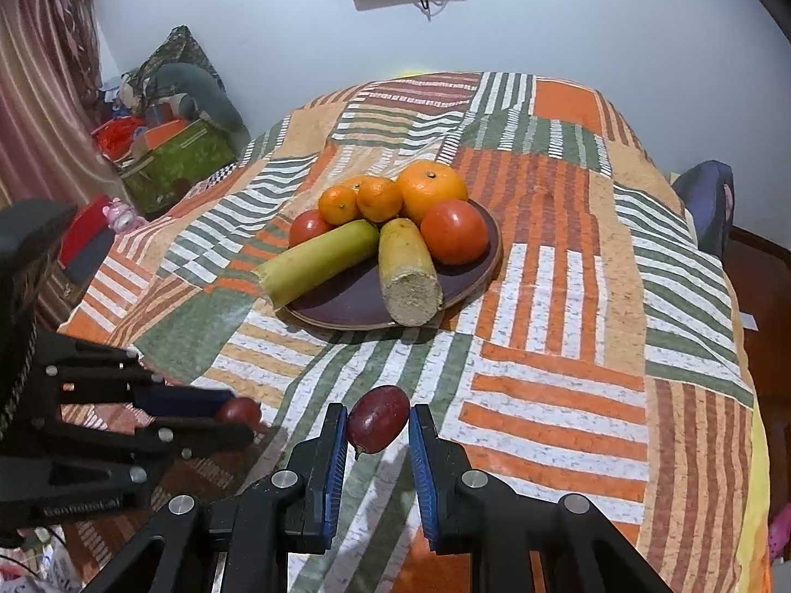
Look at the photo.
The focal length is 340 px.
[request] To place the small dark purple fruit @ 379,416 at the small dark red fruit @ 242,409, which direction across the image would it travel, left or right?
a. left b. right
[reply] a. left
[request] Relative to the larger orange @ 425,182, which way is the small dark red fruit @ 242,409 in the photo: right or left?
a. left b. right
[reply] a. left
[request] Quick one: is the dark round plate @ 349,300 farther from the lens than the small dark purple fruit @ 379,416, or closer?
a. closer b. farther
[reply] b. farther
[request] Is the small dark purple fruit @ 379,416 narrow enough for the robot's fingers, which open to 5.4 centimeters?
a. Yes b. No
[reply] a. Yes
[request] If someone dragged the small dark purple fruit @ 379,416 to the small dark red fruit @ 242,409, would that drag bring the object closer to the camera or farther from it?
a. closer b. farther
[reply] b. farther
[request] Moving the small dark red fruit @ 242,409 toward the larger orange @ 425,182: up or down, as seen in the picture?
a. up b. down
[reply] a. up
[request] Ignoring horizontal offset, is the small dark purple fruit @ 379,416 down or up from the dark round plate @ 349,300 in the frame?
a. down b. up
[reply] a. down
